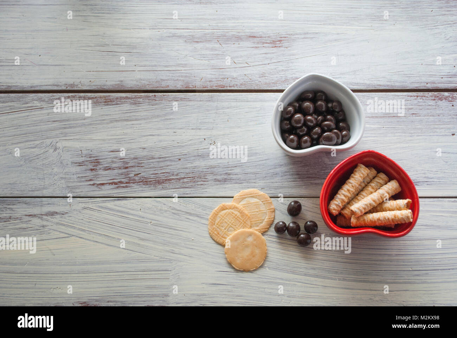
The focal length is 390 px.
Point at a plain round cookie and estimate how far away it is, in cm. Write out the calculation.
Location: (257, 208)
Endpoints: (243, 190), (269, 227)
Span in the image = √((269 − 243)² + (227 − 190)²) = 45 px
Real span ≈ 5.6 cm
Depth = focal length × real span ÷ span in the image = 390 × 5.6 ÷ 45 = 48.5 cm
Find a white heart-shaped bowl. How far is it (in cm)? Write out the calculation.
Location: (333, 94)
Endpoints: (273, 110), (362, 111)
Span in the image = √((362 − 273)² + (111 − 110)²) = 89 px
Real span ≈ 10.2 cm
Depth = focal length × real span ÷ span in the image = 390 × 10.2 ÷ 89 = 44.7 cm
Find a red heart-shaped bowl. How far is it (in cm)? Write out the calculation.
Location: (379, 167)
Endpoints: (322, 186), (418, 198)
Span in the image = √((418 − 322)² + (198 − 186)²) = 97 px
Real span ≈ 10.8 cm
Depth = focal length × real span ÷ span in the image = 390 × 10.8 ÷ 97 = 43.4 cm
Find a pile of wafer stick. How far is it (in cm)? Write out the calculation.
Location: (369, 201)
Endpoints: (333, 197), (409, 205)
Span in the image = √((409 − 333)² + (205 − 197)²) = 76 px
Real span ≈ 8.5 cm
Depth = focal length × real span ÷ span in the image = 390 × 8.5 ÷ 76 = 43.6 cm
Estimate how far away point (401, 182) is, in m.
0.438
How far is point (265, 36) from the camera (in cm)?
50.0
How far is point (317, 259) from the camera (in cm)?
47.6
